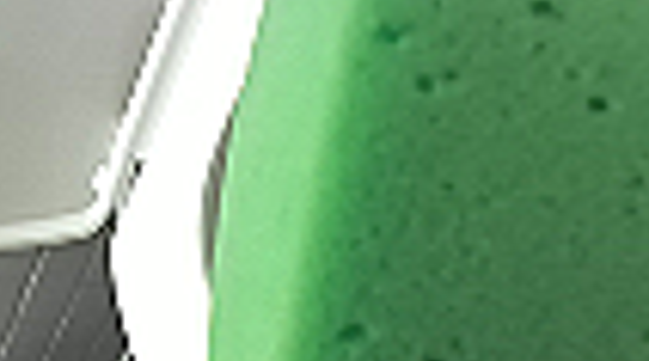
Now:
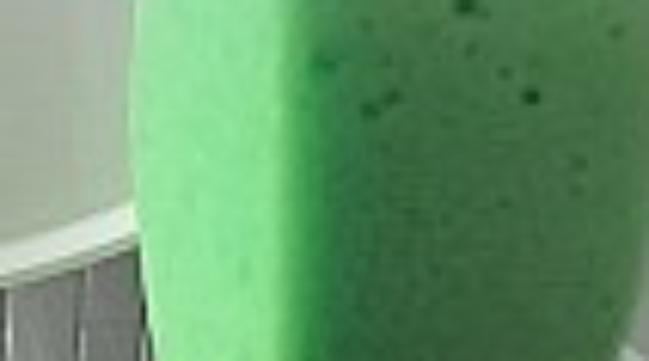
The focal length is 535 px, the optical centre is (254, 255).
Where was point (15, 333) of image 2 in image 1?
out of view
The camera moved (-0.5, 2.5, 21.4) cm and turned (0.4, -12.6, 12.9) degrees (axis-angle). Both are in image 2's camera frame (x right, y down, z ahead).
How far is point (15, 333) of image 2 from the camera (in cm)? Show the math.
In image 1: out of view, so can't triangulate
Estimated depth ~ 57.9 cm
